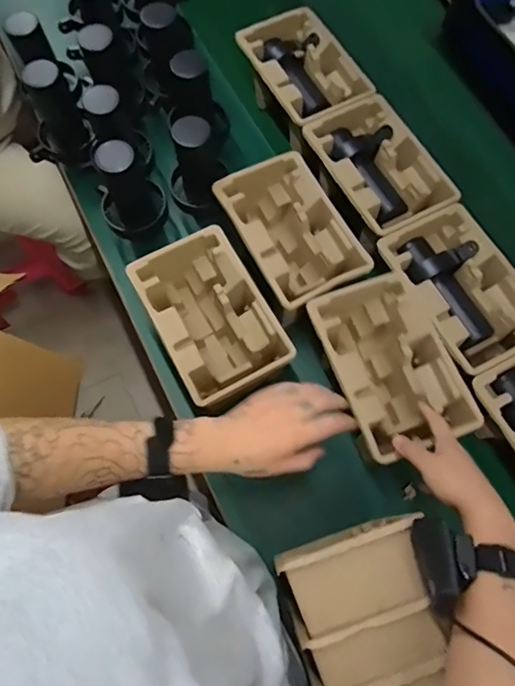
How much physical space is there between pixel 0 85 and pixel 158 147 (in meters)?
0.371

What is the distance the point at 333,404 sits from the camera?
0.514 m

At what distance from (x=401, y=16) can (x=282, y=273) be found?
2.414ft

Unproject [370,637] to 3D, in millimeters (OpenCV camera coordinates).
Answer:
(96, 249, 402)

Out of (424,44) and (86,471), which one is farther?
(424,44)

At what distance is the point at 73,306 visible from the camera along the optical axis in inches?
64.72

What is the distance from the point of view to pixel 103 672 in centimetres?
21.0

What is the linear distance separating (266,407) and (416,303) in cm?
26.9

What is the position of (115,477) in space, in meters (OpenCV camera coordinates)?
(-0.132, 0.126, 0.443)

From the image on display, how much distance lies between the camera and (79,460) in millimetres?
418

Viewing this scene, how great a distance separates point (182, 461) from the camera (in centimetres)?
45.8

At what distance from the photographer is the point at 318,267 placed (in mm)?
731

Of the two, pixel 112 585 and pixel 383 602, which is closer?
pixel 112 585

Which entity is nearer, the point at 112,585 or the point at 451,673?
the point at 112,585

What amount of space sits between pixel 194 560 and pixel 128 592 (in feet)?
0.385

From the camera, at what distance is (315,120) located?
2.433ft

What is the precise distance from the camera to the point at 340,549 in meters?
0.427

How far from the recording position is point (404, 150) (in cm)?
73.4

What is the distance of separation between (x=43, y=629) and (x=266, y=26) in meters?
0.902

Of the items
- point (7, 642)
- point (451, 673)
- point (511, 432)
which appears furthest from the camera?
point (511, 432)

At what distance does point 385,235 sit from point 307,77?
13.61 inches

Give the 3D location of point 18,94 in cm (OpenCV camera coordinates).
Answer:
(-48.8, -50.6, 96.8)

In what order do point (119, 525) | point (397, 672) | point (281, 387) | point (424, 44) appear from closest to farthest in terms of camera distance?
1. point (119, 525)
2. point (397, 672)
3. point (281, 387)
4. point (424, 44)
